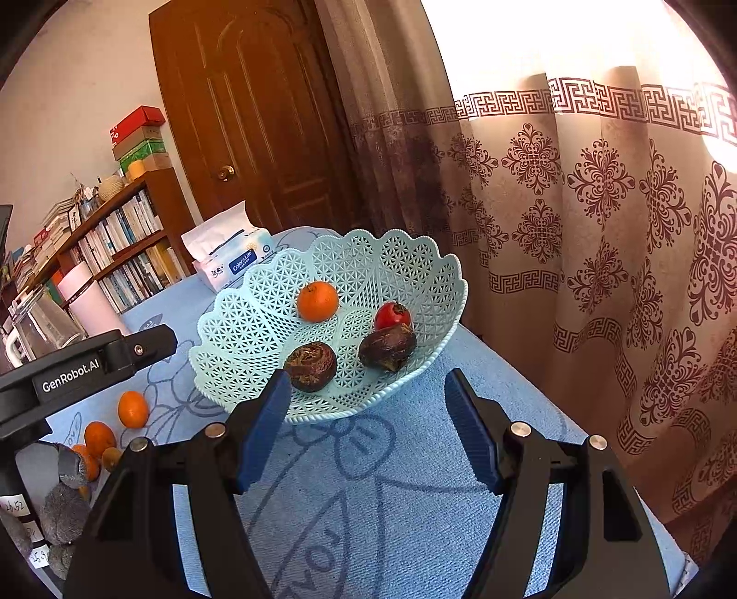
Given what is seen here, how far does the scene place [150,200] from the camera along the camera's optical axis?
2.987 feet

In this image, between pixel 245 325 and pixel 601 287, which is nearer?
pixel 245 325

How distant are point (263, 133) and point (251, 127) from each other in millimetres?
66

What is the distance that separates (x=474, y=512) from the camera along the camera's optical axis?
0.103m

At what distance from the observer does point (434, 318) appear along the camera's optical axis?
20.7cm

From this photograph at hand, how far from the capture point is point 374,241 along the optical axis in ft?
0.921

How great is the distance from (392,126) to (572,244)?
2.044 feet

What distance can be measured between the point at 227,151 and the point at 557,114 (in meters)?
1.253

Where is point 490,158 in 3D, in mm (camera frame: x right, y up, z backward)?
(243, 279, -460)

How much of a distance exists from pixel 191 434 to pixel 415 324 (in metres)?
0.212

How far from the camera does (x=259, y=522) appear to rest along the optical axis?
12.1cm

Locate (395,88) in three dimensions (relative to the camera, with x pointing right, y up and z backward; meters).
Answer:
(0.090, 0.633, -0.662)

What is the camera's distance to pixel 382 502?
0.122 meters

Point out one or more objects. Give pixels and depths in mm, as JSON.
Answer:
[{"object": "mint-green lattice plastic basket", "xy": [240, 323], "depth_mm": 248}]

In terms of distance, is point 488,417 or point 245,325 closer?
point 488,417

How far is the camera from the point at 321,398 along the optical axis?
195 millimetres

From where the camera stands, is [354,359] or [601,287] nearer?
[354,359]

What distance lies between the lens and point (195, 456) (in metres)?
0.059
